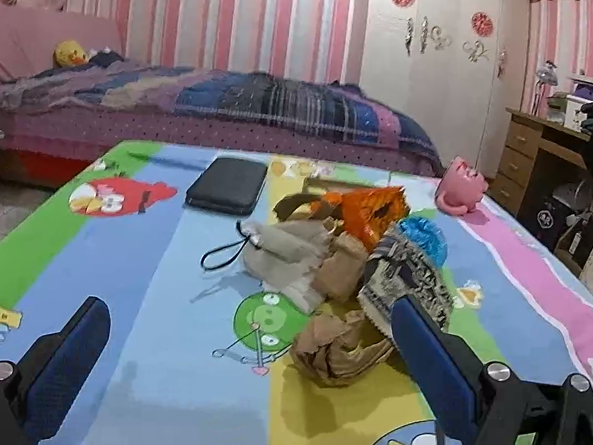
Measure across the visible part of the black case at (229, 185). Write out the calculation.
Actual size ≈ 8.3 cm
Endpoints: (196, 179), (260, 192)
Apparent size = √((260 − 196)² + (192 − 179)²) = 65 px
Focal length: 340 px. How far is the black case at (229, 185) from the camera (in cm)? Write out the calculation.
Depth = focal length × actual size / apparent size = 340 × 8.3 / 65 = 43.4 cm
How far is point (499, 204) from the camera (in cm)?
196.2
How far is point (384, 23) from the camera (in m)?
2.206
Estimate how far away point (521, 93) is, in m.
2.212
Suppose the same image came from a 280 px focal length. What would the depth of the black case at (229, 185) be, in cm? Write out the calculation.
Depth = focal length × actual size / apparent size = 280 × 8.3 / 65 = 35.8 cm
